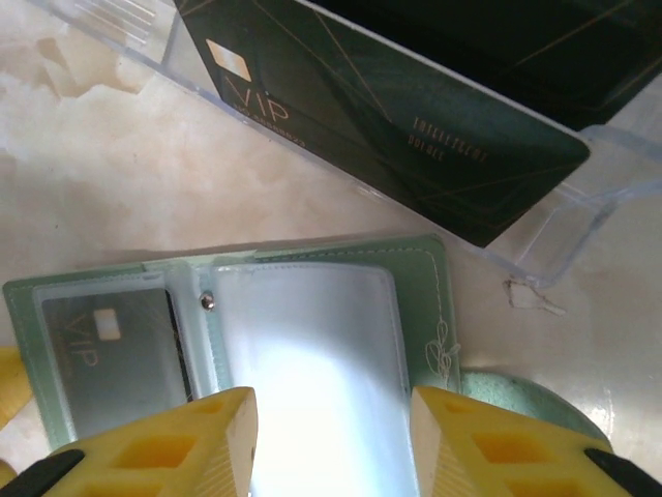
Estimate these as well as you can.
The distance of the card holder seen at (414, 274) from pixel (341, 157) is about 3.7 centimetres.
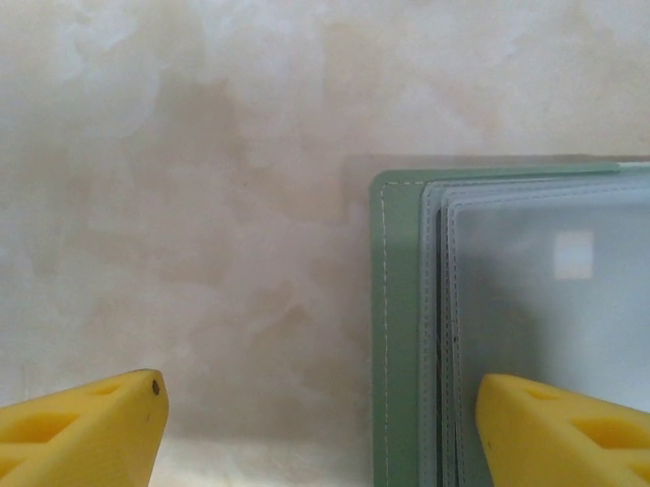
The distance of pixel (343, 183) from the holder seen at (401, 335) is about 4.2 centimetres.
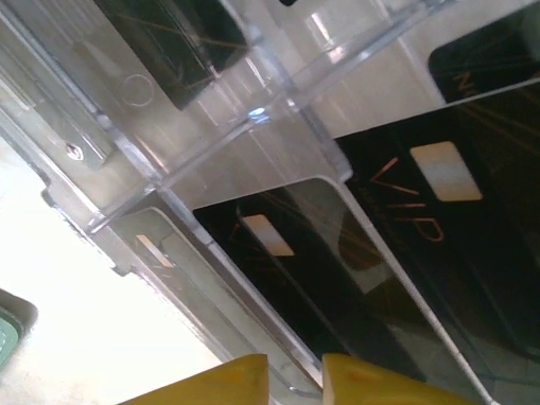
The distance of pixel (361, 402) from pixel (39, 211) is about 10.3 centimetres.
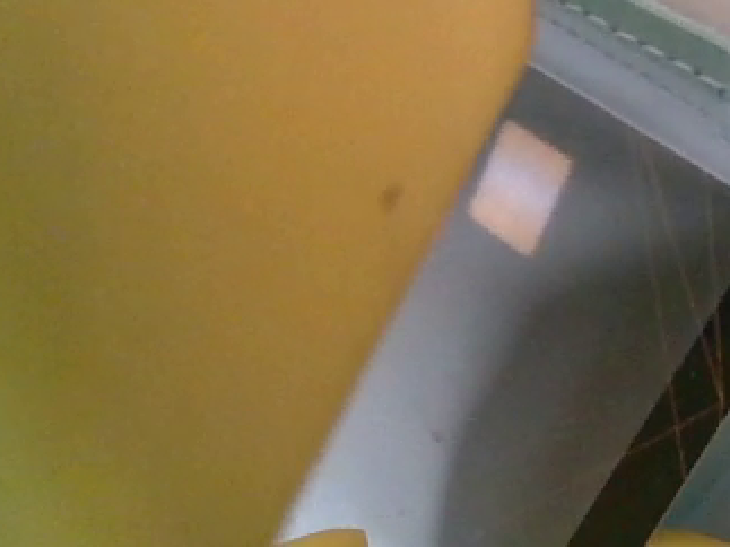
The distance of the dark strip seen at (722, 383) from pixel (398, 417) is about 4.4 centimetres.
